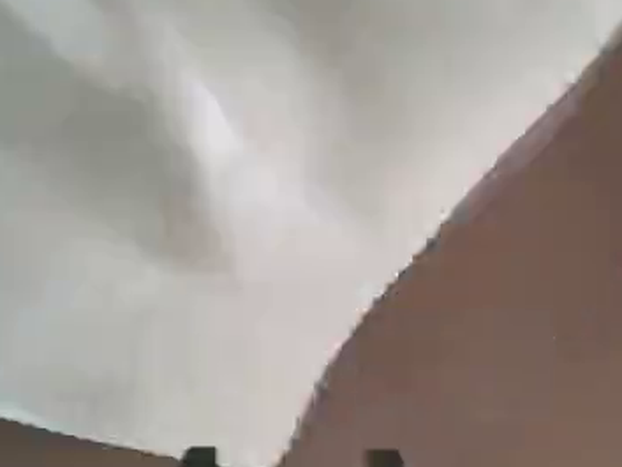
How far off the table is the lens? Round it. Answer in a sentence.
The lens's height over the table is 17 cm.
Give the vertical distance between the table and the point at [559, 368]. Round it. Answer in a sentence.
Measured up from the table, the point at [559, 368] is at 0 cm.
